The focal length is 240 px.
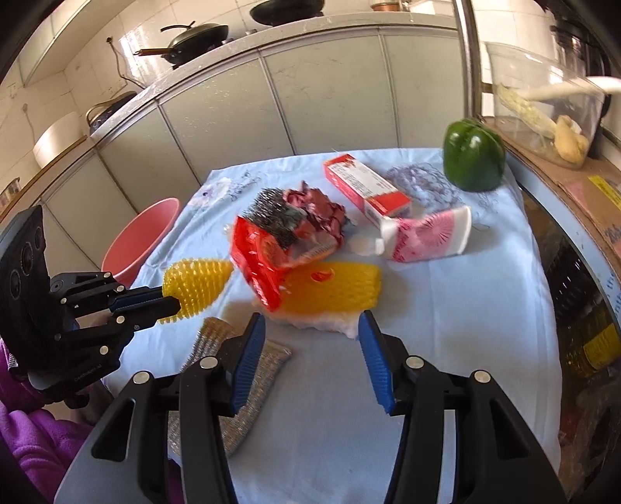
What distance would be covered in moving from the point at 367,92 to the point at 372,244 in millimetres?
704

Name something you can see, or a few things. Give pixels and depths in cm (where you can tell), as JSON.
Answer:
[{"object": "pink-and-white packet", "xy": [431, 236], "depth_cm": 18.4}, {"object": "yellow foam net", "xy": [193, 287]}, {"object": "red plastic wrapper", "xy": [255, 264], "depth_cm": 16.4}, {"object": "steel scourer", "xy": [271, 209], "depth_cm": 21.2}, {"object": "crumpled dark red wrapper", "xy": [318, 209], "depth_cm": 21.7}, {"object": "silver mesh cloth", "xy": [259, 394]}]

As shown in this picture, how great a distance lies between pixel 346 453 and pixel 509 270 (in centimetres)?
20.8

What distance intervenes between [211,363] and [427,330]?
156mm

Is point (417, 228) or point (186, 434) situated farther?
point (417, 228)

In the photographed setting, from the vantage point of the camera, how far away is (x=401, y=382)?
0.07 meters

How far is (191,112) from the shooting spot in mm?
648

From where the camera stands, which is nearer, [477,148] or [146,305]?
[146,305]

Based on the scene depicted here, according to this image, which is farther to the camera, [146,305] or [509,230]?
[509,230]

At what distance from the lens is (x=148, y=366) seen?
196mm

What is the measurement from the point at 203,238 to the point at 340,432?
29.5 centimetres

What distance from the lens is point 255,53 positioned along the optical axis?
535 mm

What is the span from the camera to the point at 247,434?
13.8 cm

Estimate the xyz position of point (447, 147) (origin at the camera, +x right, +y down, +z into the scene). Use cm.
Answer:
(16.2, -12.9, 22.9)

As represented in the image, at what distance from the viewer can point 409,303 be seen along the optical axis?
184 mm

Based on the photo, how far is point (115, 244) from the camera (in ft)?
1.35

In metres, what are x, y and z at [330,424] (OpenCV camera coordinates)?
(0.014, 0.117, 0.135)

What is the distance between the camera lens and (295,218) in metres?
0.21
